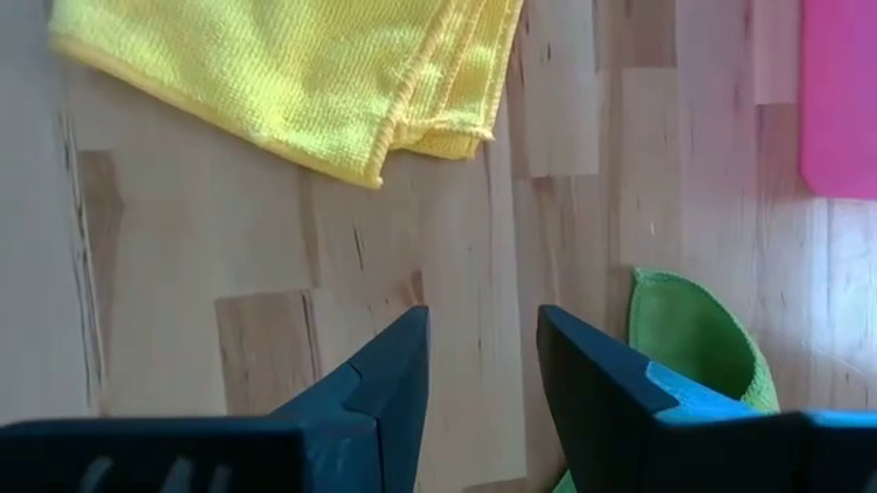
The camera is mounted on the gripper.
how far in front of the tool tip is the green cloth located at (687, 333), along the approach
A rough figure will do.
0.09 metres
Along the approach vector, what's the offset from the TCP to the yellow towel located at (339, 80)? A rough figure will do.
0.10 metres
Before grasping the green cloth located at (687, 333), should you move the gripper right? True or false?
true
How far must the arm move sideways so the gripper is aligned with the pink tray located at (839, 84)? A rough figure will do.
right: 0.18 metres
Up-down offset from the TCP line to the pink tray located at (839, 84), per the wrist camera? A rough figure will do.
up: 0.06 metres
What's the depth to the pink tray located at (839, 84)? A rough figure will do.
0.21 metres
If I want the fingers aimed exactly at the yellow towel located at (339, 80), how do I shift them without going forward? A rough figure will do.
left: 0.05 metres, up: 0.06 metres
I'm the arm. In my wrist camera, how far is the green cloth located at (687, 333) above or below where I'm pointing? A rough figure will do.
down: 0.06 metres
